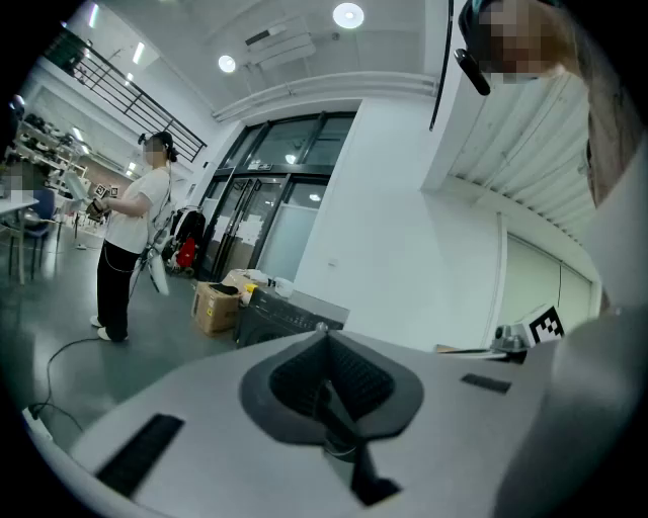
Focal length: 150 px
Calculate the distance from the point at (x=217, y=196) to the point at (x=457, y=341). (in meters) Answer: 5.04m
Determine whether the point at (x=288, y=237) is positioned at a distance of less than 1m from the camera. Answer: no
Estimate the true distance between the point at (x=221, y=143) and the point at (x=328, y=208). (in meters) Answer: 4.20m
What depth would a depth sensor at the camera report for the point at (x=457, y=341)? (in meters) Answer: 1.17m
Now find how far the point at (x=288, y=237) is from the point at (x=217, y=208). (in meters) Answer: 2.10m
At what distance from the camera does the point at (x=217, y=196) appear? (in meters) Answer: 3.15m
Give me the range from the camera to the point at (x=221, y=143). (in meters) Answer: 3.22m
